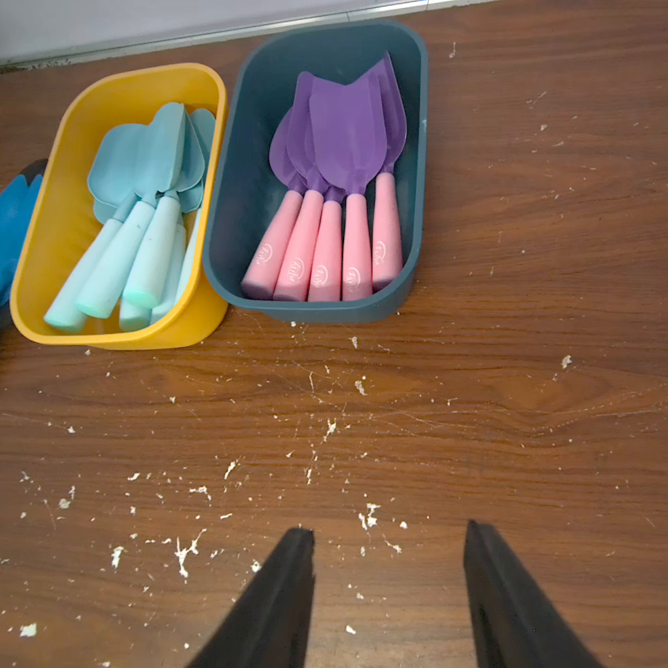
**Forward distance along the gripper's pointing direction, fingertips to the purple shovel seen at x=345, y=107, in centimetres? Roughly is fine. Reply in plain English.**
The remaining forward travel before the fingers are even with the purple shovel seen at x=345, y=107 is 33 centimetres.

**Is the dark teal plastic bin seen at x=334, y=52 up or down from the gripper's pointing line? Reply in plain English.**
For pointing at the dark teal plastic bin seen at x=334, y=52, the required vertical shift in the tool frame is up.

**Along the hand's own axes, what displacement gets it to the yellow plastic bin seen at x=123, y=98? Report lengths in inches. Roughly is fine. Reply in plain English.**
The TCP reaches the yellow plastic bin seen at x=123, y=98 after a tool-frame translation of 10 inches left, 5 inches up and 14 inches forward.

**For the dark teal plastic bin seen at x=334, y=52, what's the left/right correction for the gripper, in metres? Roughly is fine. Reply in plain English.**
The lateral shift required before the jaws line up with the dark teal plastic bin seen at x=334, y=52 is 0.04 metres left.

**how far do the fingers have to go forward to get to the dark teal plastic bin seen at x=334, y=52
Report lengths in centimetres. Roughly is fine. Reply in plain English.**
Along where the gripper points, the separation between its tips and the dark teal plastic bin seen at x=334, y=52 is 35 centimetres.

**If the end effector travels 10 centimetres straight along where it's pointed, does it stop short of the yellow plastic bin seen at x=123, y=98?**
yep

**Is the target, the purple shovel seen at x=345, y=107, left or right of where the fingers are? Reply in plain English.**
With the gripper as reference, the purple shovel seen at x=345, y=107 sits to the left.

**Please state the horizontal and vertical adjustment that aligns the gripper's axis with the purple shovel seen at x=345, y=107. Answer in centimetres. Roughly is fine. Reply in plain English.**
In gripper coordinates, pointing the fingers straight at the purple shovel seen at x=345, y=107 calls for a shift of 3 centimetres left and 11 centimetres up.

